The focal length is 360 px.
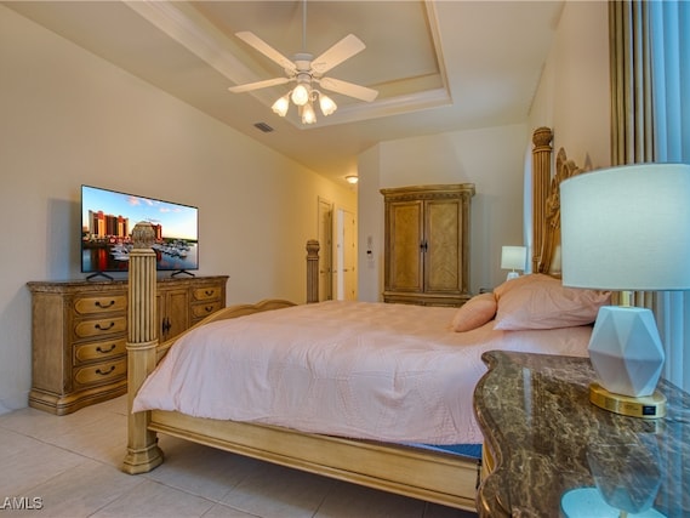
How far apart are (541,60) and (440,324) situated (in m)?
2.48

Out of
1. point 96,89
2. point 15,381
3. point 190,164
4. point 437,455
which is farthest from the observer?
point 190,164

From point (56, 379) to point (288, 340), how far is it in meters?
2.07

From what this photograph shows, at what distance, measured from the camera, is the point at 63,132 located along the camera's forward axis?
9.40 ft

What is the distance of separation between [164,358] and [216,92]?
115 inches

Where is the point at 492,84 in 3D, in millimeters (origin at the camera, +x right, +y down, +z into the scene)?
(1420, -1675, 3440)

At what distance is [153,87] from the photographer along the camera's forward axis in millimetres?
3586

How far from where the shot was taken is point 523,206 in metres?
4.35

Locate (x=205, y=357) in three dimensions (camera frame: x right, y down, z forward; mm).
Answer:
(-661, 466, 1710)

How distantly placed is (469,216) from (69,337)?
162 inches

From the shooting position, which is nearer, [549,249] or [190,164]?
[549,249]

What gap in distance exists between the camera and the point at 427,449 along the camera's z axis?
4.46 feet

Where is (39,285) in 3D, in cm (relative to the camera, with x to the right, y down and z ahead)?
(-219, 19, 259)

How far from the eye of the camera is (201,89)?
3.63 meters

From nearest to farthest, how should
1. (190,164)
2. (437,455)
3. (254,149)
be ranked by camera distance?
(437,455) < (190,164) < (254,149)

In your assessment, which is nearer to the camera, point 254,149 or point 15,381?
point 15,381

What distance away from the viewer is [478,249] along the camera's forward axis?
15.0 ft

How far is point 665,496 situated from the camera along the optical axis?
0.50 m

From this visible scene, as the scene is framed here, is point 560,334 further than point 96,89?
No

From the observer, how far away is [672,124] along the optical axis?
3.34ft

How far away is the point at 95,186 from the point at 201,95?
4.70 feet

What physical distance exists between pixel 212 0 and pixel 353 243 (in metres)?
6.07

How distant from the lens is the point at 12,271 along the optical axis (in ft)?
8.47
